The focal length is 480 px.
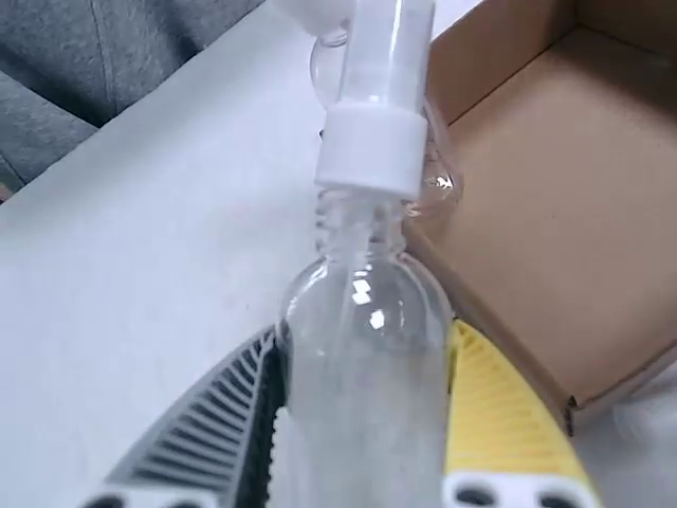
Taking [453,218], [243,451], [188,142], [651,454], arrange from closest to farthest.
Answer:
[243,451] < [651,454] < [453,218] < [188,142]

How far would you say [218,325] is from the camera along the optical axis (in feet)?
0.838

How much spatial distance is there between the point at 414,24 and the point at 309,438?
0.370 ft

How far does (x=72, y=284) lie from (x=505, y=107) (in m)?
0.287

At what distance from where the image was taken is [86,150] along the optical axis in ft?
1.284

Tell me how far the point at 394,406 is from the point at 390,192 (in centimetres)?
5.6

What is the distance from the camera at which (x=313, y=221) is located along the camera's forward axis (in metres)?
0.267

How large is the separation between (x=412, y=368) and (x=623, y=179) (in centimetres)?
15.0

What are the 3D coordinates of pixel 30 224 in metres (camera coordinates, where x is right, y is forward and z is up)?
(-0.237, 0.367, 0.022)

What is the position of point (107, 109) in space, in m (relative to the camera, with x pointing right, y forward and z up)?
(-0.194, 0.400, 0.120)

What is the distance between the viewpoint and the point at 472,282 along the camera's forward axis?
0.698 ft

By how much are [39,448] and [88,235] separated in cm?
14.1

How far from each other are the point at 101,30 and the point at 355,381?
0.347m

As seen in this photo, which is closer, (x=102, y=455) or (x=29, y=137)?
(x=102, y=455)

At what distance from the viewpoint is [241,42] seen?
385mm

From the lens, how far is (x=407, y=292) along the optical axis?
127mm

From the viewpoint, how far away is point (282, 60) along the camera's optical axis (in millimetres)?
353

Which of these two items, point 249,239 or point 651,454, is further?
point 249,239

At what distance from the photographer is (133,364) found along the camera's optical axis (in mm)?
262

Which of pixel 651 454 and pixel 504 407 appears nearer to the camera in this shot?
pixel 504 407

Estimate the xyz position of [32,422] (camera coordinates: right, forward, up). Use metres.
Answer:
(-0.172, 0.267, -0.095)

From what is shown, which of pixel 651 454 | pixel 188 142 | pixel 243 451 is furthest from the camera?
pixel 188 142

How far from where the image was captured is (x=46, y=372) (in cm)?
28.3
